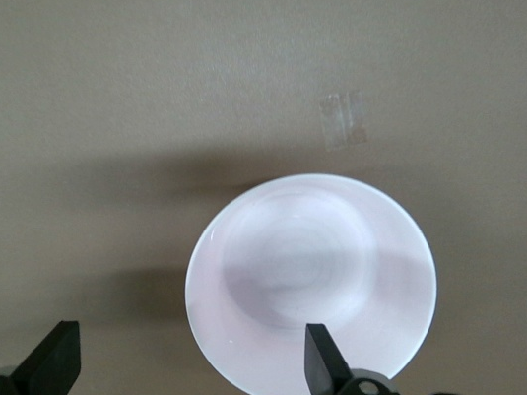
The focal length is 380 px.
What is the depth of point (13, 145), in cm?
22.1
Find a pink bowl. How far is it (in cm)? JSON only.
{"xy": [294, 272], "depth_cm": 22.7}
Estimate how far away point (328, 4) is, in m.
0.20
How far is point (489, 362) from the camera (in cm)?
23.5
